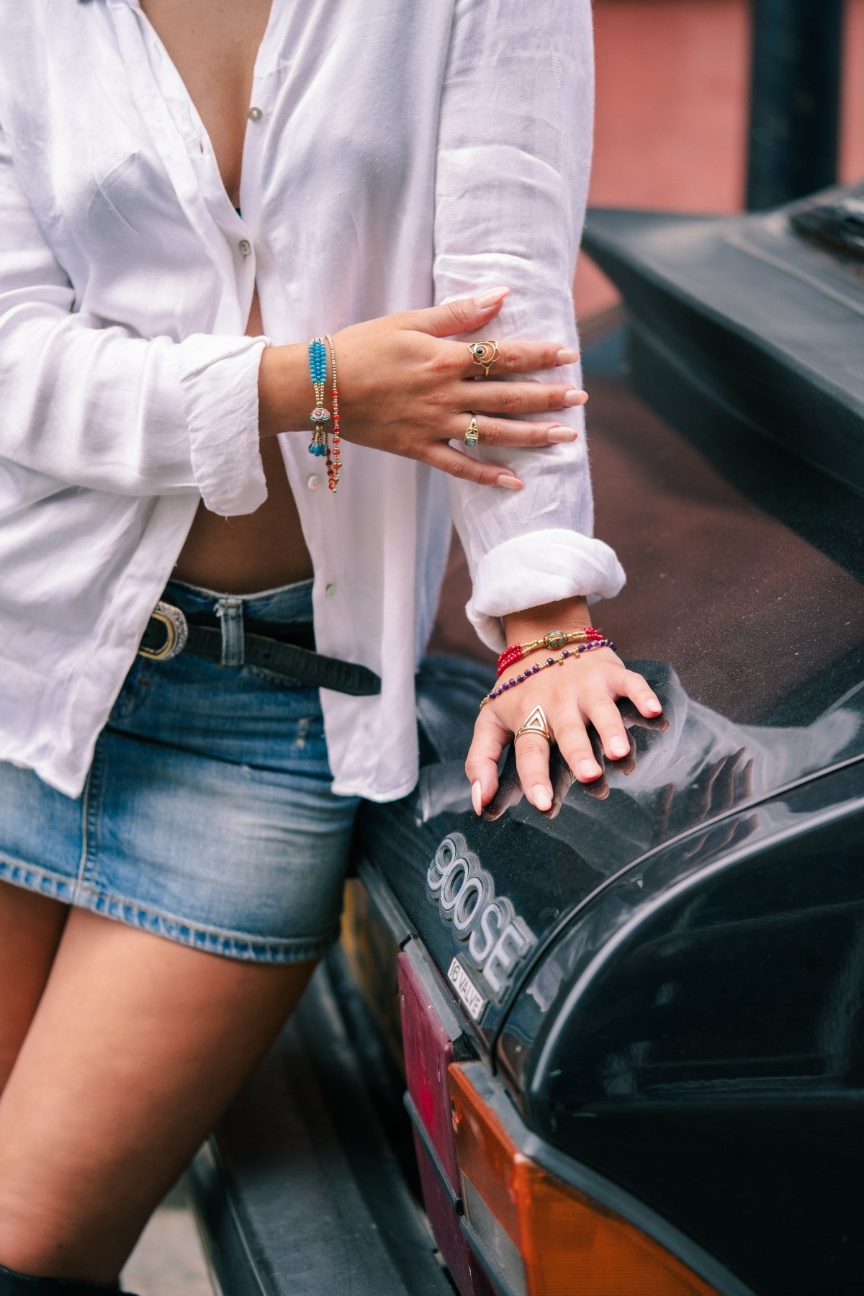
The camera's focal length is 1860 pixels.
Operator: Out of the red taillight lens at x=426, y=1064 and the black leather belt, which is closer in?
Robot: the red taillight lens
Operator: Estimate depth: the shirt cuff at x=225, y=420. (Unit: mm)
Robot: 1133 mm
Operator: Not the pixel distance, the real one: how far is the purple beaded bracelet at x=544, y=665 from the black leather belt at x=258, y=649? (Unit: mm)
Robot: 230 mm
